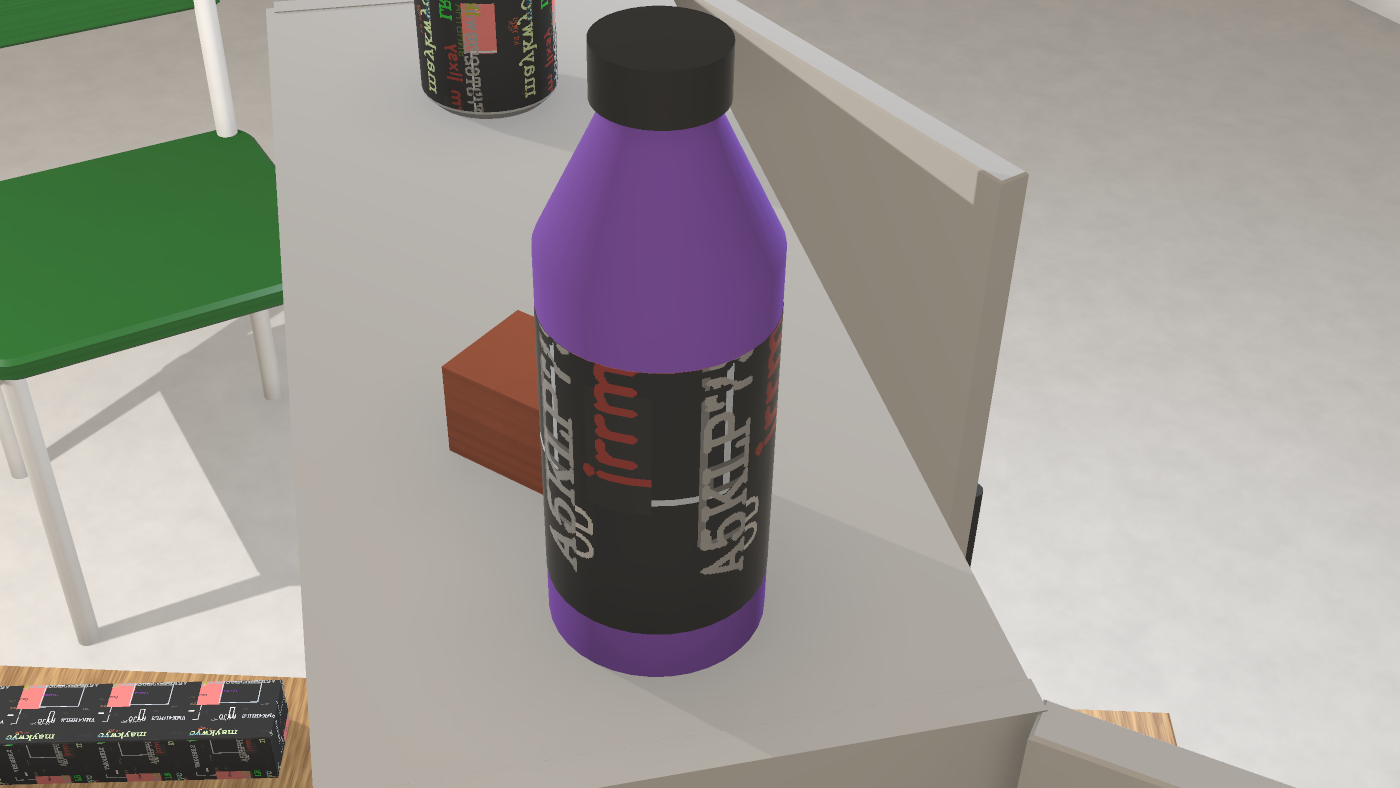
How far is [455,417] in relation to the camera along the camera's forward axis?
460mm

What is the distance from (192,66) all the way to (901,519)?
10.658 feet

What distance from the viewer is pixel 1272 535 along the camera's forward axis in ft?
7.661

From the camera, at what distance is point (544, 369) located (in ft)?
1.195

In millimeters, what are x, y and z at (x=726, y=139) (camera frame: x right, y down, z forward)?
(5, -52, 337)

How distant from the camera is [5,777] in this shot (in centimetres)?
99.7

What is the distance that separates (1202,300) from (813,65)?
2.288 meters

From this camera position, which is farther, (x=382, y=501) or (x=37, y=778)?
(x=37, y=778)

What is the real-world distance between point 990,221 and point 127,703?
2.165 ft

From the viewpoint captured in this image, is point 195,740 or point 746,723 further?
point 195,740

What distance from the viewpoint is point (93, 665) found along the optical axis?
2092mm

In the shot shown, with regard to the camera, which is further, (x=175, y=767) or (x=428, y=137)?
(x=175, y=767)

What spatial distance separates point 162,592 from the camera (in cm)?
219.8

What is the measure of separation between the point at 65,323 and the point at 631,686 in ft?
5.473

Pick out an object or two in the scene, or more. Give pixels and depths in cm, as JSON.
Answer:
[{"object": "bottle", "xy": [658, 356], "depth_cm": 34.2}]

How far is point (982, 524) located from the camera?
7.679ft

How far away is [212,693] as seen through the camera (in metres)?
1.014

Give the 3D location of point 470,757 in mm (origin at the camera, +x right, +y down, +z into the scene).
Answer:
(-54, 85, 382)
